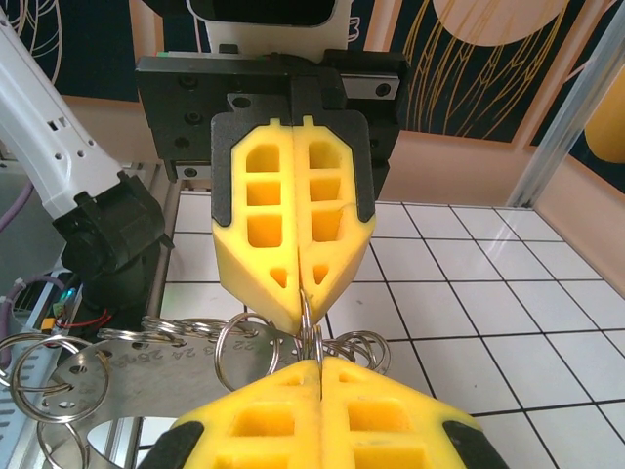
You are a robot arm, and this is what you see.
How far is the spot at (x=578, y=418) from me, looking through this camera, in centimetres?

43.0 cm

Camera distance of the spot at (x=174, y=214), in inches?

23.3 in

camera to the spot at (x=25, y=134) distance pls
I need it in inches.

12.7 in

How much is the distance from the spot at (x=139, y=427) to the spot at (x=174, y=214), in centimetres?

32.8 cm

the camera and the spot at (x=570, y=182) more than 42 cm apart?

yes

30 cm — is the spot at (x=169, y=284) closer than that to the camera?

no

